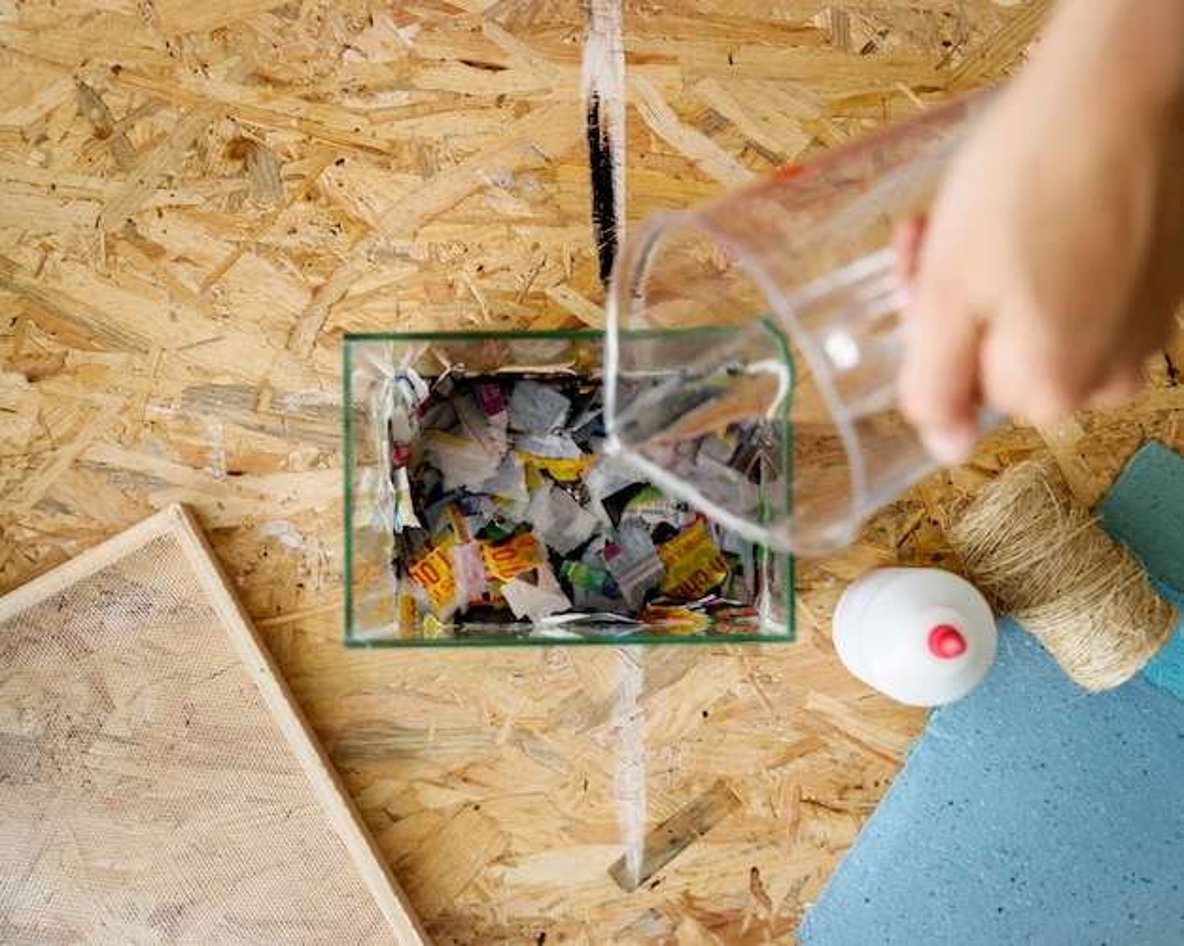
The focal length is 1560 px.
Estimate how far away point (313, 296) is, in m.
0.631
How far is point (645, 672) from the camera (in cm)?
63.6
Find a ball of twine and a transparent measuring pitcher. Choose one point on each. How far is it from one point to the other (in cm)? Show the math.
Ball of twine: at (1062, 578), depth: about 60.6 cm
Transparent measuring pitcher: at (780, 339), depth: about 53.5 cm
Offset across the image: about 14.6 cm
Depth offset = 60.6 - 53.5 = 7.1 cm
Distance = sqrt(offset across the image^2 + depth offset^2) = sqrt(14.6^2 + 7.1^2) = 16.2 cm
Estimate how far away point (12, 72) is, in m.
0.629
